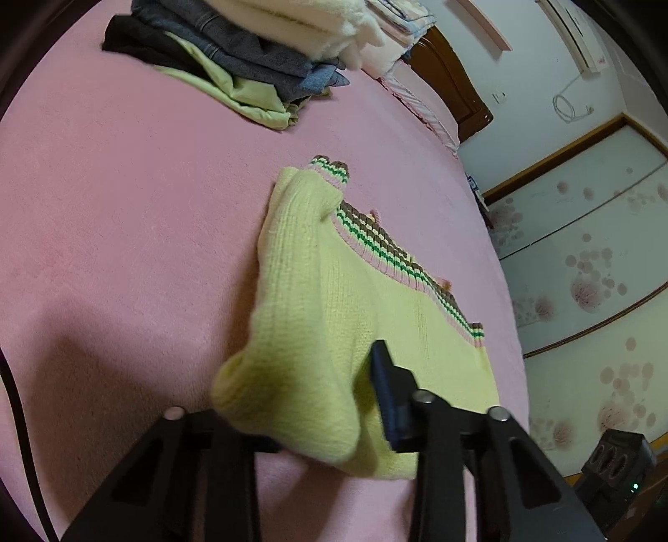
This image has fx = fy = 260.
> What depth does the camera see point column 380, row 69 at?
76.4 cm
> Tell me if point column 388, row 149 is farther away than point column 375, row 452.
Yes
> Which sits closer to the camera, point column 171, row 171 or point column 440, row 93, in this frame?
Point column 171, row 171
> Distance from point column 388, row 149 to point column 440, row 93?
131.3 cm
> How far do you reckon point column 464, row 134 is from point column 446, row 123?
35.9 cm
> Camera-wise, point column 464, row 134 or point column 446, row 123, which is closer?
Point column 446, row 123
